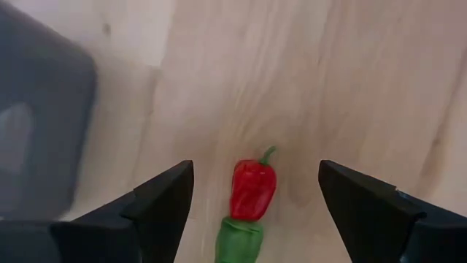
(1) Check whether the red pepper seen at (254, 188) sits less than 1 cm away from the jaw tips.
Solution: Nope.
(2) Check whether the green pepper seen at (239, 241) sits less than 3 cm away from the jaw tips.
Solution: Nope.
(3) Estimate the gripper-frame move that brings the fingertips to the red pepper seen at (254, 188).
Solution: 0.1 cm to the right; 2.3 cm down; 2.5 cm forward.
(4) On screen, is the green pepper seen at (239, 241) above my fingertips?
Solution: Nope.
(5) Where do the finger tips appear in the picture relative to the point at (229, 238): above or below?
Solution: Above.
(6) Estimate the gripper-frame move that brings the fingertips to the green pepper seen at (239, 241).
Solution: 0.8 cm to the left; 5.7 cm down; 1.8 cm forward.
